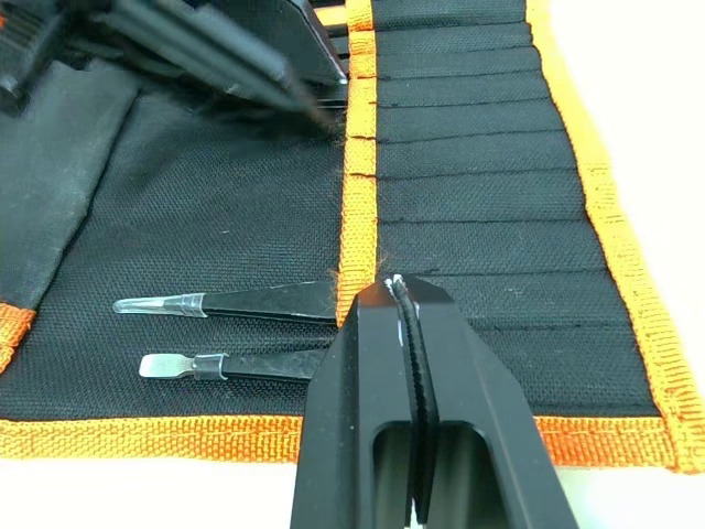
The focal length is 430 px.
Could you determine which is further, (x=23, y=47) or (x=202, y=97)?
(x=202, y=97)

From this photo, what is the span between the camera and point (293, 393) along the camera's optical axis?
10.0 cm

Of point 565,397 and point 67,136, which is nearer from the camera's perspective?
point 565,397

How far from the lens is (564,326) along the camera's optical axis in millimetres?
102

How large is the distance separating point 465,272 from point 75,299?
0.108m

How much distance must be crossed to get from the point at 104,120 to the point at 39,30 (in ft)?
0.159

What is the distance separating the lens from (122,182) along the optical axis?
0.485 feet

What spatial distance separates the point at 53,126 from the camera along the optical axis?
0.159 m

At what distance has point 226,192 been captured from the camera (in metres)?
0.136

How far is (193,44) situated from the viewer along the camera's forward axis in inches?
4.44

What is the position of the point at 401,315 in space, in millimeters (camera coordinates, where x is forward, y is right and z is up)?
(74, 8, -9)

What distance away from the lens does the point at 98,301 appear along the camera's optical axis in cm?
11.8

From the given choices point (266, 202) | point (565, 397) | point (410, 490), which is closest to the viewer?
point (410, 490)

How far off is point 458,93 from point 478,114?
0.013m

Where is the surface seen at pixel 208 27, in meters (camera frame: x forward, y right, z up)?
(0.110, -0.037, 0.060)

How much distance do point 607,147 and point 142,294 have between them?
0.146 metres

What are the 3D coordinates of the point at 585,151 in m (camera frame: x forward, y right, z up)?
(0.130, 0.071, 0.033)

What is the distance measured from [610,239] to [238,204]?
10.6 cm

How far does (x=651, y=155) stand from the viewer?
0.128 metres

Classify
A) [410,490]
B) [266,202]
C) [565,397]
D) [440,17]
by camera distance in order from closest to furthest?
[410,490] → [565,397] → [266,202] → [440,17]

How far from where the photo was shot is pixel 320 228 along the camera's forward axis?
12.2cm
